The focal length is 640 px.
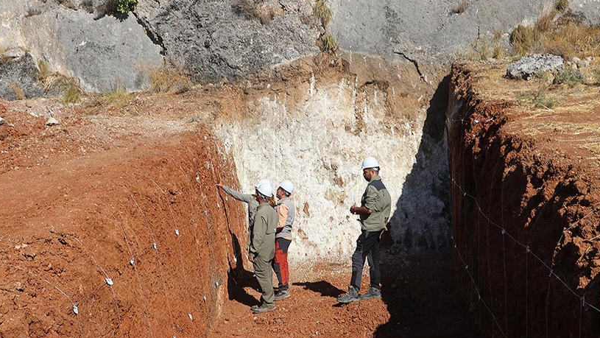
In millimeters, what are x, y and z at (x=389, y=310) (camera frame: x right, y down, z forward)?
(1288, 2044, 9299)

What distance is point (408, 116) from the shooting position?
13.0m

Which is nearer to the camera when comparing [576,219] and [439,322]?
[576,219]

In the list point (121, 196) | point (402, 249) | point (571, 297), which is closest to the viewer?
point (571, 297)

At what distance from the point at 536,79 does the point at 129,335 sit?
759 cm

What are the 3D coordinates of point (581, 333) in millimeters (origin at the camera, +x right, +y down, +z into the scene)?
(1929, 1132, 4417)

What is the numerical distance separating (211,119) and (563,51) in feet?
21.7

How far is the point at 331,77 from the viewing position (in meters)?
13.4

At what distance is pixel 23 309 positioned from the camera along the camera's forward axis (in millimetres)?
4854

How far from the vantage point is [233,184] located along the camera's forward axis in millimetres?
11766

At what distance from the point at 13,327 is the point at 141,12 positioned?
35.2 feet

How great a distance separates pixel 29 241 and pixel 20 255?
22 centimetres

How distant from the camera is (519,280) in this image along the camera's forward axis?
600 cm

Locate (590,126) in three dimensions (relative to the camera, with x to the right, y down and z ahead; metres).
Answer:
(3.24, -0.48, 7.20)

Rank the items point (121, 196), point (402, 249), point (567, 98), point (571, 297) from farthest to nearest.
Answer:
point (402, 249), point (567, 98), point (121, 196), point (571, 297)

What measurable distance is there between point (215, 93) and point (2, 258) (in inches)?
326

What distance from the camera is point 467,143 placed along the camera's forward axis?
889cm

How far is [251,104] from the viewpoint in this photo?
522 inches

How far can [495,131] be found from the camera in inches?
315

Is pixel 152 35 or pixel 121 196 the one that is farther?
pixel 152 35

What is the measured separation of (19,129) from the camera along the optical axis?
9.53 meters

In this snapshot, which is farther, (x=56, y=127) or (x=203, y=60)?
(x=203, y=60)

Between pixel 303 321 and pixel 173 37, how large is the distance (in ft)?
24.9
